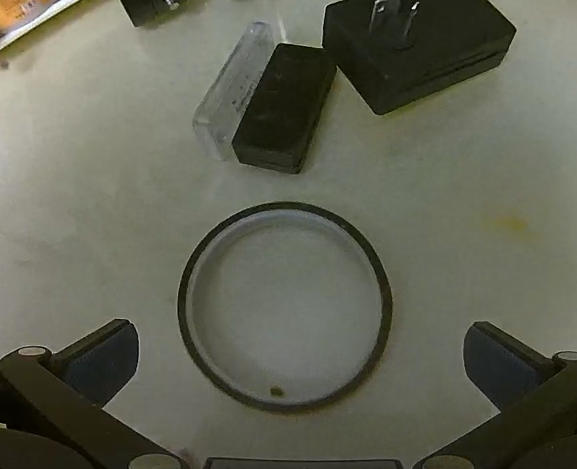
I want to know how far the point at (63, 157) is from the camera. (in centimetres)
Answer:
25.9
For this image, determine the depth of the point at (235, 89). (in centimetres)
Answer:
22.3
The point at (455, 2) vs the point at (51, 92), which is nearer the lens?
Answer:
point at (455, 2)
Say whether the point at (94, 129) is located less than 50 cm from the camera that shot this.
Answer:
Yes
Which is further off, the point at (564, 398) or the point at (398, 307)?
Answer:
point at (398, 307)
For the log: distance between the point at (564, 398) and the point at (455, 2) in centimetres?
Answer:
21.4
